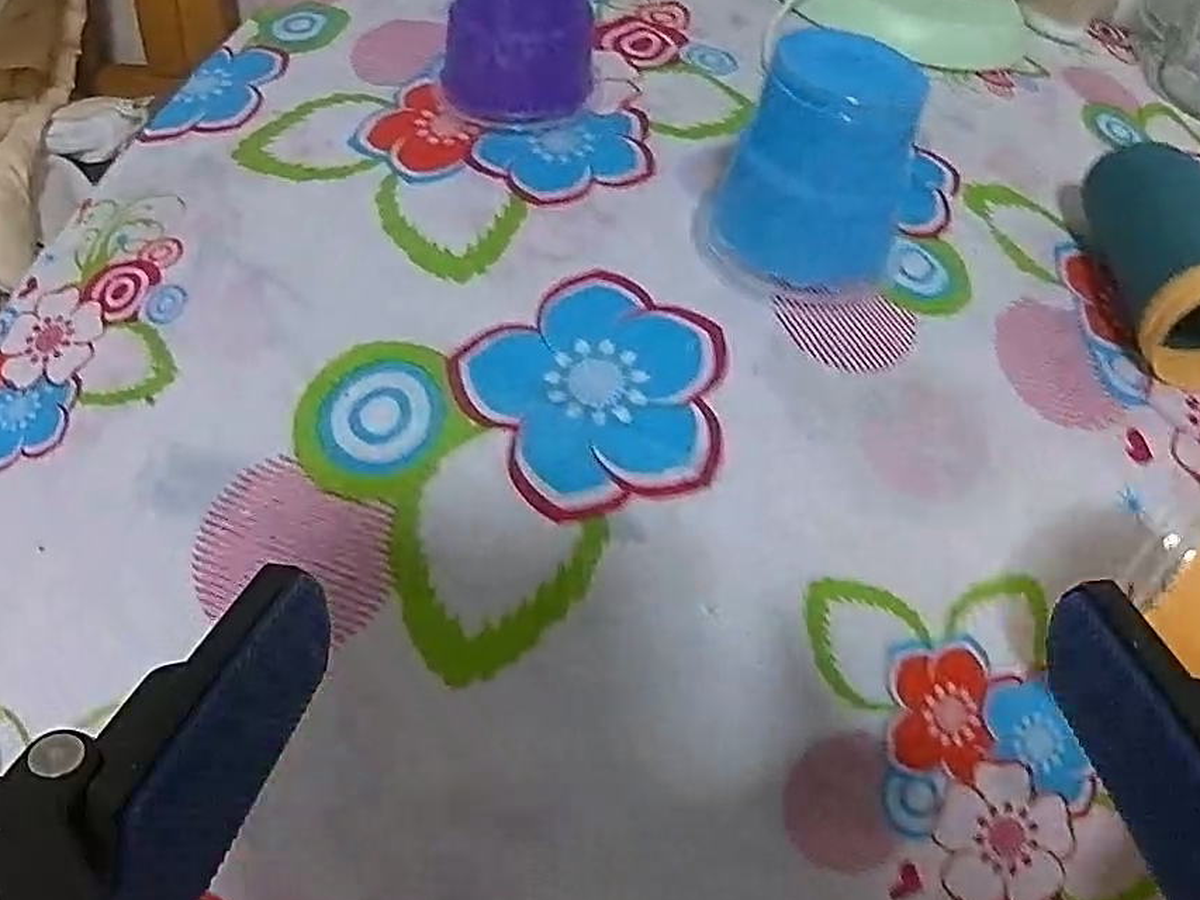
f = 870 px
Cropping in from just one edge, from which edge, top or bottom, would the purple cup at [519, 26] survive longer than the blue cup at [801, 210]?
bottom
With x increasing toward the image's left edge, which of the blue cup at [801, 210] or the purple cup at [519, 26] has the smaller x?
the blue cup
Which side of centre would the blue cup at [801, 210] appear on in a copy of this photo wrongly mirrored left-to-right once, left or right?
left
